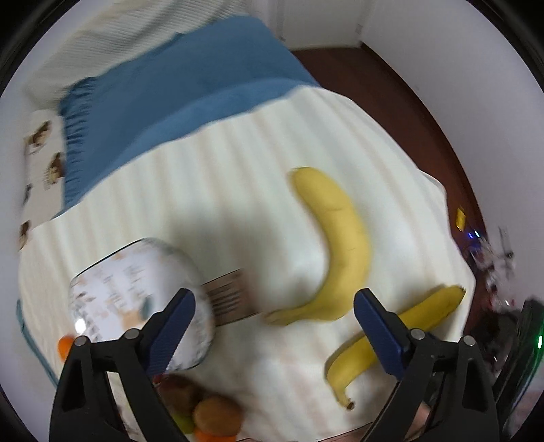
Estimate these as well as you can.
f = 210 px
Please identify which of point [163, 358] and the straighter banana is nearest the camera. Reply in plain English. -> The closer one is point [163, 358].
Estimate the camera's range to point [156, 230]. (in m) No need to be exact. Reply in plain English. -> I'd say 0.22 m.
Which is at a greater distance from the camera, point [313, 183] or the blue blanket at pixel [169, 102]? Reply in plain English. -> It would be the blue blanket at pixel [169, 102].
